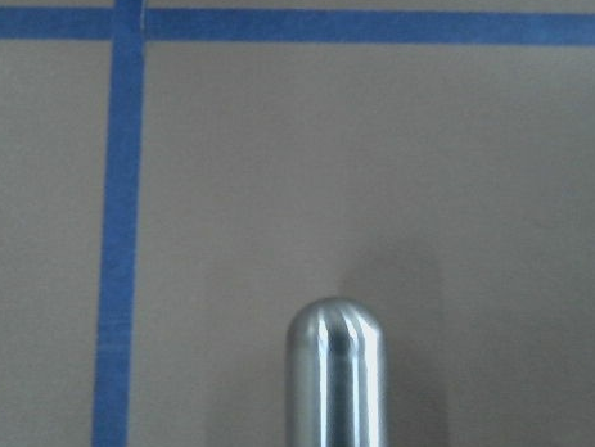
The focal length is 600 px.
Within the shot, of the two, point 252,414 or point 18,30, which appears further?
point 18,30

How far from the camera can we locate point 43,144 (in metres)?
0.19

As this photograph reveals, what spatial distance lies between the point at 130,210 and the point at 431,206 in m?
0.09

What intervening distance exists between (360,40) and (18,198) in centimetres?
12.1

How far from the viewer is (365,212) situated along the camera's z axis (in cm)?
18.7

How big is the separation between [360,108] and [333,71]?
0.051ft

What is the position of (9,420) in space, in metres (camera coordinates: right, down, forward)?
(-0.086, 0.059, 0.176)

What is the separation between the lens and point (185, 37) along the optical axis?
199mm

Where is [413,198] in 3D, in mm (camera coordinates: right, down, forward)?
(36, -8, 188)

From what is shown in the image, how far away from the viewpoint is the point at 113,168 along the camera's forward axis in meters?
0.19

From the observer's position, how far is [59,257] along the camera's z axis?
185mm

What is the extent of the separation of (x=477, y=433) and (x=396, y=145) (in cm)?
9.1

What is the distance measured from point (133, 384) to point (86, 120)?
0.279 ft

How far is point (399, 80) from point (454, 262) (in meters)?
0.06

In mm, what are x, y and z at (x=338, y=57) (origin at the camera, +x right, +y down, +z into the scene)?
(13, -55, 199)

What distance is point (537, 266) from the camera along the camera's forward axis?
183 millimetres

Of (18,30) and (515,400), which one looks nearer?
(515,400)

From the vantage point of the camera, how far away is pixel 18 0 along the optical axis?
0.654ft

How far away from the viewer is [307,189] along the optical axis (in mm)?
189

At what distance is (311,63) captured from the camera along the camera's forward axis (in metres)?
0.20

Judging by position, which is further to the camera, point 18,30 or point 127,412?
point 18,30
